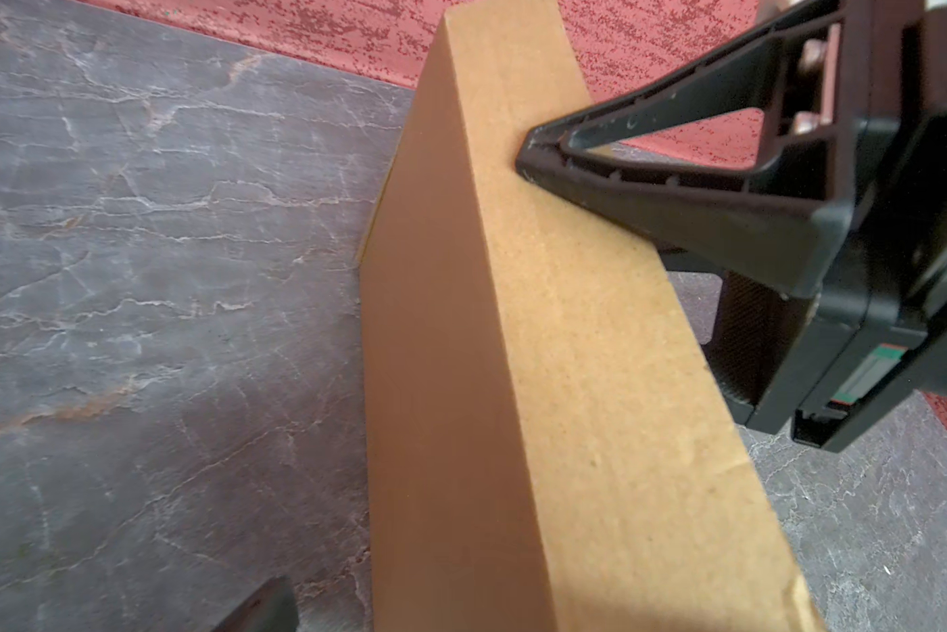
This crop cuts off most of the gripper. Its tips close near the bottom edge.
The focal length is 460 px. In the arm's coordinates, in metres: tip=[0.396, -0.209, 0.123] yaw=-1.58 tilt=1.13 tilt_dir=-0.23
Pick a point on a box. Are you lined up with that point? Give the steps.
Box: at (587, 574)
Spot straight below the gripper: (508, 604)
Gap right in the image ≈ 0.005 m
Gap up in the image ≈ 0.001 m
Image right, in the arm's axes = (cos(yaw), sin(yaw)) = (cos(-1.58), sin(-1.58)) = (-0.009, -1.000)
Image up, in the arm's axes = (-sin(yaw), cos(yaw)) = (1.000, -0.009)
Move = gap right · image right + gap up · image up = 0.005 · (-0.009, -1.000) + 0.001 · (1.000, -0.009) = (0.001, -0.005) m
Goal = tip + move = (0.396, -0.209) + (0.001, -0.005) = (0.397, -0.214) m
Distance to move = √(0.001² + (-0.005)²) = 0.005 m
Lined up (within 0.02 m)? 0.005 < 0.02, so yes
